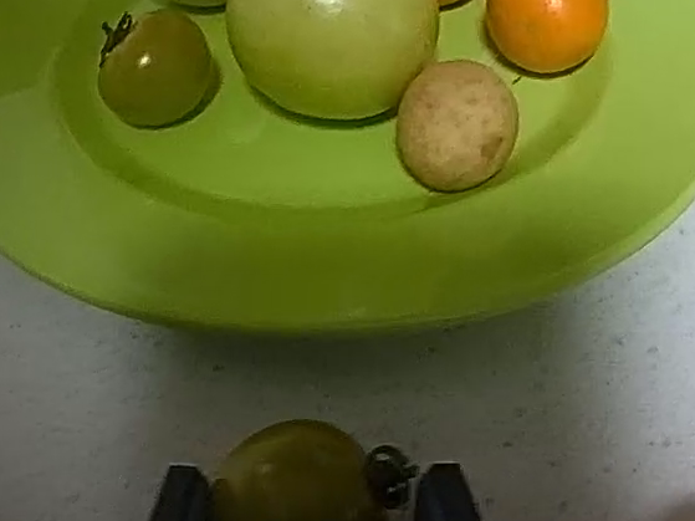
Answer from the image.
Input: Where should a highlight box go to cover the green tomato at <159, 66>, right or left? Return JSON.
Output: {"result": "left"}
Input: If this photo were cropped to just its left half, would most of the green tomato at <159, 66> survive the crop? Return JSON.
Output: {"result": "yes"}
